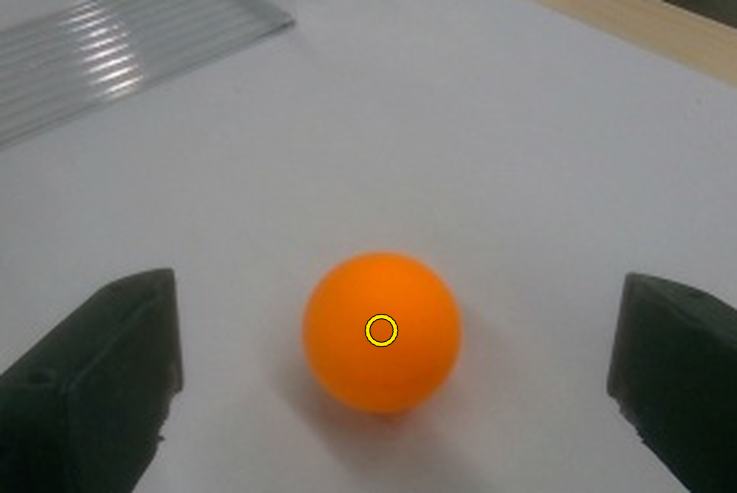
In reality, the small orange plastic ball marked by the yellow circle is four centimetres wide.
